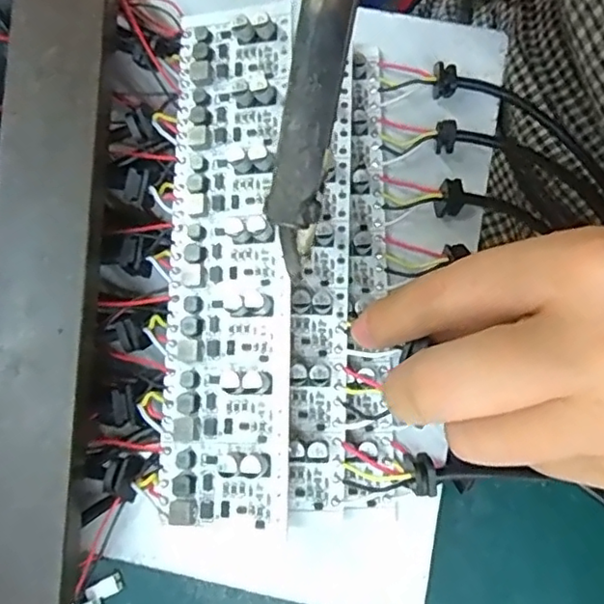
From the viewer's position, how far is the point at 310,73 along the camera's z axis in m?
0.15

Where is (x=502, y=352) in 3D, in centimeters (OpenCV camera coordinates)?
(4.7, 1.2, 13.9)

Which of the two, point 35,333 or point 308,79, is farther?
point 35,333

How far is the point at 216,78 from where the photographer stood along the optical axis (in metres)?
0.20

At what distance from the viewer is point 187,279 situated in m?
0.19

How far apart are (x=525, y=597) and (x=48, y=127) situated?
0.780ft

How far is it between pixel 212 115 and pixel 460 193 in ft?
0.30

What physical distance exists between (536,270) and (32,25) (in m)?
0.17

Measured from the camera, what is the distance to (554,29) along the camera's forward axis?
0.28 meters

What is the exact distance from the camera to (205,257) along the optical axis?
0.641 ft

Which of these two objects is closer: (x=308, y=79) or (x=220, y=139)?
(x=308, y=79)

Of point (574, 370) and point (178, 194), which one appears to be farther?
point (178, 194)

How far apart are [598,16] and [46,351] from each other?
0.20m

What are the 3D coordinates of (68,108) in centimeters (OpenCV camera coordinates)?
(-7.4, -6.2, 19.0)

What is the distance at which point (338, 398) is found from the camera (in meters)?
0.20

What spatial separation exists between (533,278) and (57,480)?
14.5 cm

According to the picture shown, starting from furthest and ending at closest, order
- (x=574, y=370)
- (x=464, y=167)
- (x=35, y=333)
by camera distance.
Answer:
(x=464, y=167)
(x=35, y=333)
(x=574, y=370)

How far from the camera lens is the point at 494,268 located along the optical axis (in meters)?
0.15

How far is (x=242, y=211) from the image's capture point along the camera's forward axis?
19.5 cm

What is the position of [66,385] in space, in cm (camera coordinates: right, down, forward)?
(-7.1, 2.5, 18.4)

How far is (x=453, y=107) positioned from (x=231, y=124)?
0.294 ft

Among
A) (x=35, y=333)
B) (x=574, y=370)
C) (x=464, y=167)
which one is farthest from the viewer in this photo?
(x=464, y=167)

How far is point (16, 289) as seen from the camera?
0.604 ft
